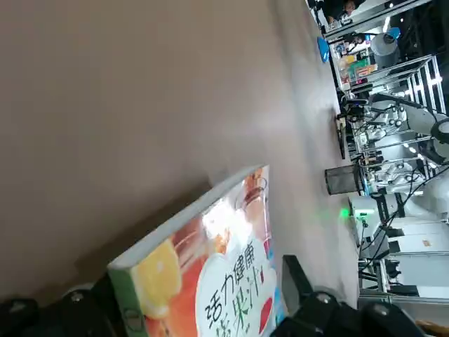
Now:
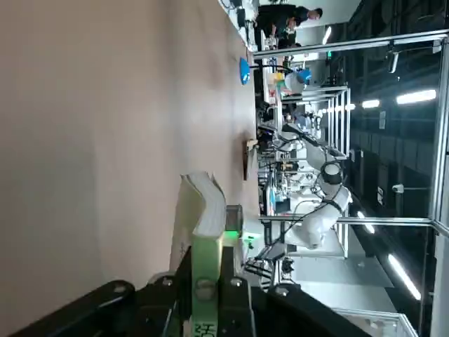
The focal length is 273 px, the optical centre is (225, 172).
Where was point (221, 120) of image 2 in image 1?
[317, 90]
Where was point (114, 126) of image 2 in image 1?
[261, 63]
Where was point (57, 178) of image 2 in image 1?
[242, 91]
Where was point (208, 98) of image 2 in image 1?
[305, 66]
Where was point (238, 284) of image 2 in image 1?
on the gripper
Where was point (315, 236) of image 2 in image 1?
[444, 201]
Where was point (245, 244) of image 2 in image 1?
[358, 223]
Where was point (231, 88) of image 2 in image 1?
[317, 64]
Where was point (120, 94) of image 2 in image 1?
[259, 37]
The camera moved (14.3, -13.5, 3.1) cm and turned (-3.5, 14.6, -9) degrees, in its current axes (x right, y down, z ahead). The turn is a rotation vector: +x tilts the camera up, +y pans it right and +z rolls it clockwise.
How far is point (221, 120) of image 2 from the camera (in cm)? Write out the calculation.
In image 1: (317, 90)
Lens distortion: small
With the camera's turn undone = (317, 90) rotated by (3.5, -14.6, 9) degrees = (258, 86)
Disparity in x = 258 - 221 = 37 px
Pixels from centre = 258 - 225 = 33 px
Depth = (focal length * move right - pixels from centre * move ahead) / disparity = (273 * 14.3 - 33 * 3.1) / 37 = (3903.9 - 102.3) / 37 = 3801.6 / 37 = 102.7 cm
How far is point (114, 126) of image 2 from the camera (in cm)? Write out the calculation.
In image 1: (261, 63)
Lens distortion: small
With the camera's turn undone = (261, 63) rotated by (3.5, -14.6, 9) degrees = (210, 46)
Disparity in x = 210 - 114 = 96 px
Pixels from centre = 210 - 225 = -15 px
Depth = (focal length * move right - pixels from centre * move ahead) / disparity = (273 * 14.3 - (-15) * 3.1) / 96 = (3903.9 - (-46.5)) / 96 = 3950.4 / 96 = 41.1 cm
